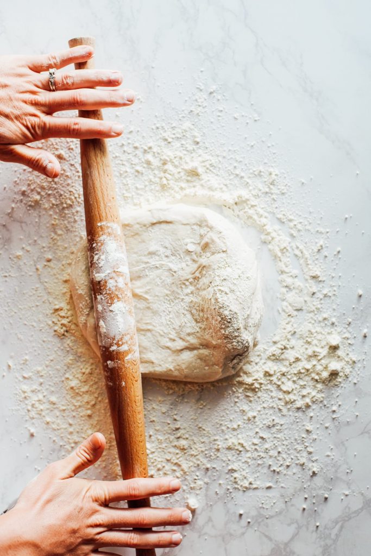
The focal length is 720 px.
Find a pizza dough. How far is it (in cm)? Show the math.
Pixel: (183, 292)
Edge pixels: (135, 210), (230, 372)
Apparent span = sqrt((230 - 135)^2 + (372 - 210)^2) = 188 px
True span ≈ 16.0 cm
Distance = focal length * true span / apparent span = 720 * 16.0 / 188 = 61.3 cm
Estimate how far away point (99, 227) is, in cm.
59.0
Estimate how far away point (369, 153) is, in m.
0.676
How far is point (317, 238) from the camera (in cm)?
66.0
